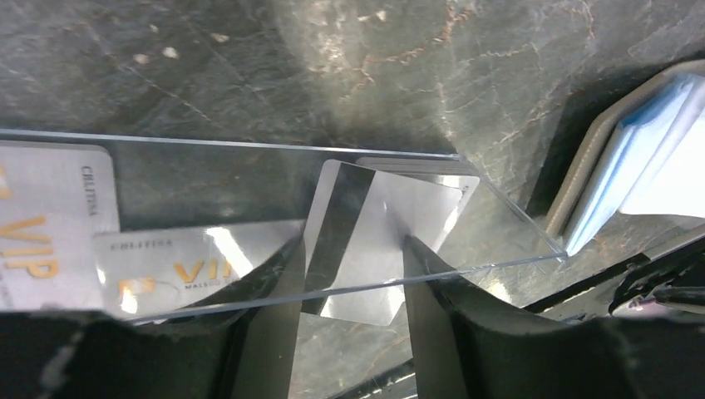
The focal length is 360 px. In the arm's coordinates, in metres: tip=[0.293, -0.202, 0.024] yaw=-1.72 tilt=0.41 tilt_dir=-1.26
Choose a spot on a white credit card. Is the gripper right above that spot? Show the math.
White credit card: at (57, 179)
Spot straight below the gripper: (339, 219)
Gap right in the picture ≈ -0.087 m
Gap up in the picture ≈ 0.049 m
Picture right, in the arm's axes = (cos(yaw), sin(yaw)) = (cos(-1.72), sin(-1.72)) = (-0.149, -0.989)
Picture up, in the arm's axes = (-sin(yaw), cos(yaw)) = (0.989, -0.149)
Move = gap right * picture right + gap up * picture up = -0.087 * (-0.149, -0.989) + 0.049 * (0.989, -0.149) = (0.061, 0.079) m
Target = tip + move = (0.293, -0.202) + (0.061, 0.079) = (0.354, -0.123) m
Length of the move = sqrt(0.061^2 + 0.079^2) = 0.100 m
Lined up (within 0.02 m)? 0.100 >= 0.02, so no
